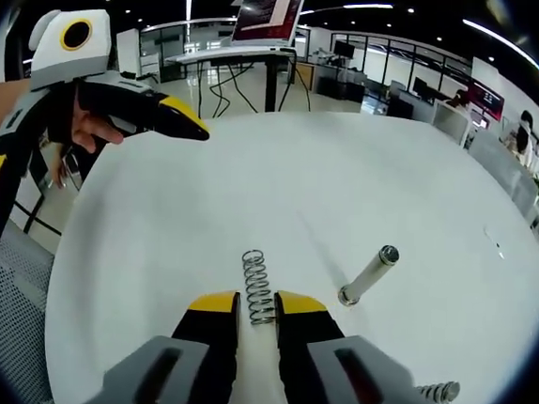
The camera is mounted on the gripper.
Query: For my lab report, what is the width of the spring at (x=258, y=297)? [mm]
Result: Around 16 millimeters, I'd say.
